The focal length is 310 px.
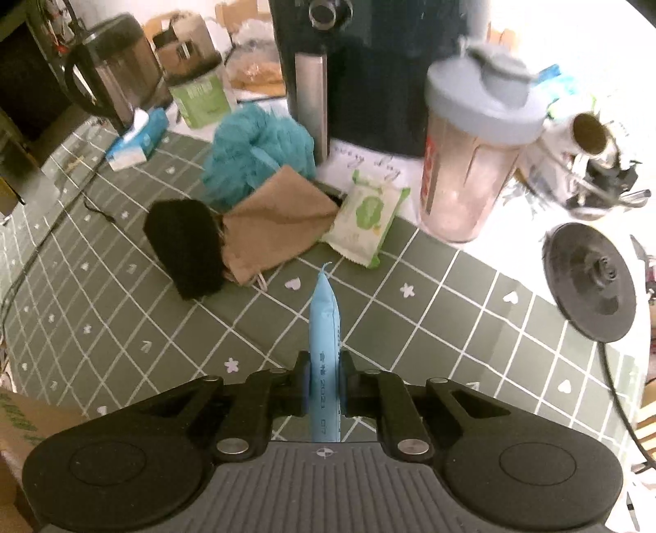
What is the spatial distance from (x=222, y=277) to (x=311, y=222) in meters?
0.101

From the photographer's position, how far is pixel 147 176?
393 millimetres

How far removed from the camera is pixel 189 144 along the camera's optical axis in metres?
0.413

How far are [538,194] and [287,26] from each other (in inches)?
13.32

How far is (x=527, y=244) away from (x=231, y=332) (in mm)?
314

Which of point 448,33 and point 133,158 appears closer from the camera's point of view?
point 448,33

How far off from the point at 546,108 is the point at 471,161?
0.071m

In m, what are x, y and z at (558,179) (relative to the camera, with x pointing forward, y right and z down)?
(0.232, 0.239, -0.107)

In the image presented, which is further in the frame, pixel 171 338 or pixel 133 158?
pixel 133 158

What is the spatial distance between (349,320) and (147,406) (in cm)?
20.5

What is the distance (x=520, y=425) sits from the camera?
6.2 cm

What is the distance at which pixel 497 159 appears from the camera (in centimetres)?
17.0

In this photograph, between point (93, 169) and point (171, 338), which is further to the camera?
point (93, 169)

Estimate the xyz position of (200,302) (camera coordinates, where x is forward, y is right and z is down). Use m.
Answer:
(0.286, -0.122, 0.018)

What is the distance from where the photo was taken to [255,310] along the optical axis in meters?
0.276

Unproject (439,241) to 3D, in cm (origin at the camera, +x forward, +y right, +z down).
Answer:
(28.8, 11.4, -4.2)

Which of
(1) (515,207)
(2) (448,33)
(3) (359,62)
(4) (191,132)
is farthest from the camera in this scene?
(4) (191,132)

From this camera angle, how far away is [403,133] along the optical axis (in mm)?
302

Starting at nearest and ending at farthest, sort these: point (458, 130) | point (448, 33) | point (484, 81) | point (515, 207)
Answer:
1. point (484, 81)
2. point (458, 130)
3. point (448, 33)
4. point (515, 207)

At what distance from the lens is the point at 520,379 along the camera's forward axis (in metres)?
0.220

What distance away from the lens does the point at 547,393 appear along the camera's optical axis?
0.209m

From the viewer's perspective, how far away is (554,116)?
20.1 centimetres

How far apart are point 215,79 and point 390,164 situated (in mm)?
287
